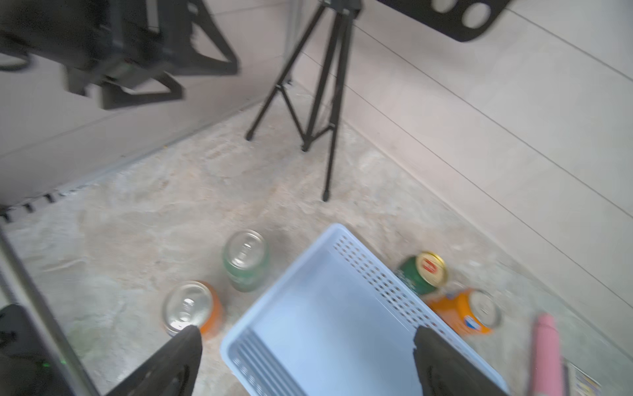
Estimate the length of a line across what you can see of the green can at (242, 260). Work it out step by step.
Real size ≈ 6.0 cm
Opposite edges: (223, 261), (268, 260)
Size in the image = sqrt((268 - 223)^2 + (261 - 260)^2) = 45 px
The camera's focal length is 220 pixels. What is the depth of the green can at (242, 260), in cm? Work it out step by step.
Depth = focal length * real size / size in the image = 220 * 6.0 / 45 = 29.3 cm
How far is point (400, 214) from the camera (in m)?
0.541
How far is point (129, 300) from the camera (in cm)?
35.0
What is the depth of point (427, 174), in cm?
58.1
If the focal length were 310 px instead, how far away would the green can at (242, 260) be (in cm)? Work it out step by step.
Depth = focal length * real size / size in the image = 310 * 6.0 / 45 = 41.3 cm
